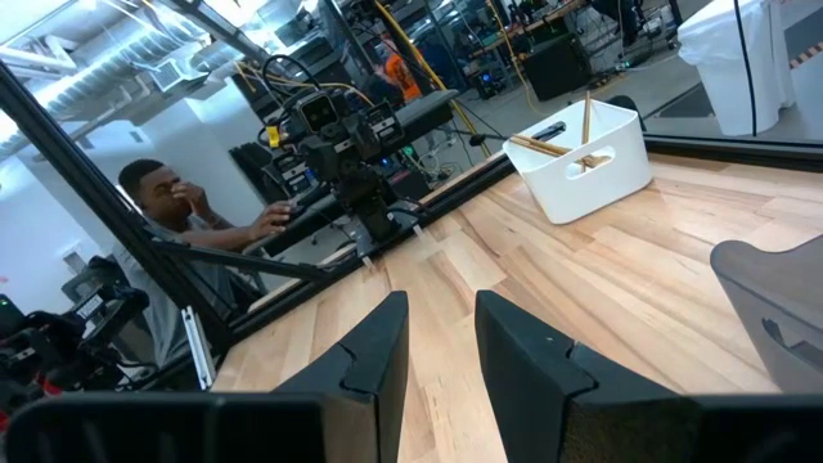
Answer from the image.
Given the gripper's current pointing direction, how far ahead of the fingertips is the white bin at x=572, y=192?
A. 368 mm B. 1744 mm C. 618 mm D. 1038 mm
A.

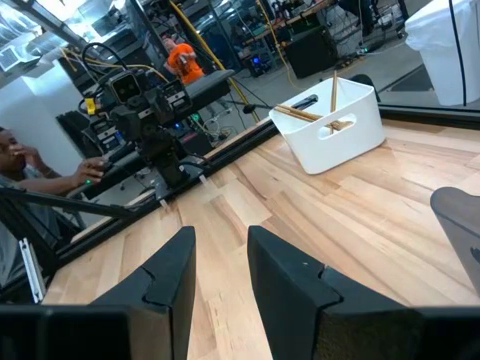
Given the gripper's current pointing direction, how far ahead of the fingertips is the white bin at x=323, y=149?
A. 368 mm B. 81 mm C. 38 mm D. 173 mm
A.

